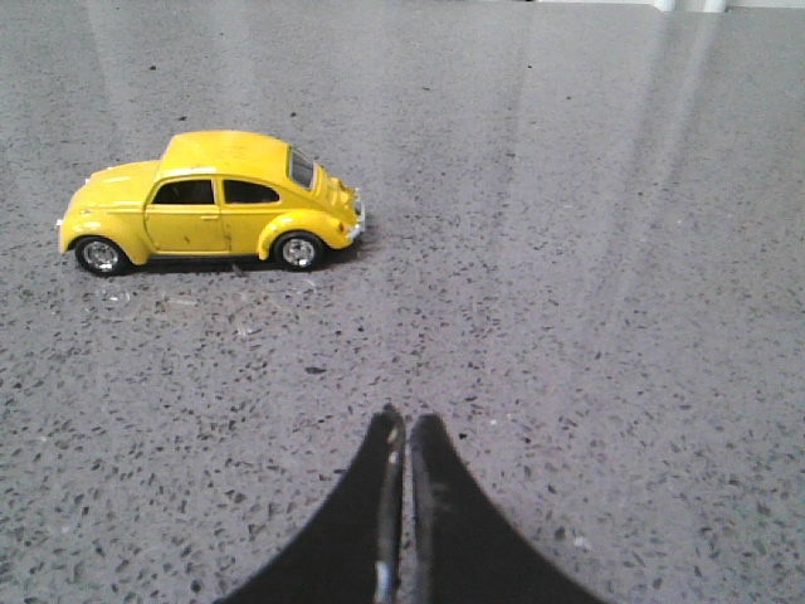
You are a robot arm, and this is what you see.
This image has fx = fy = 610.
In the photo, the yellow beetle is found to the left of the gripper.
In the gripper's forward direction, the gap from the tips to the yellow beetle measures 115 mm.
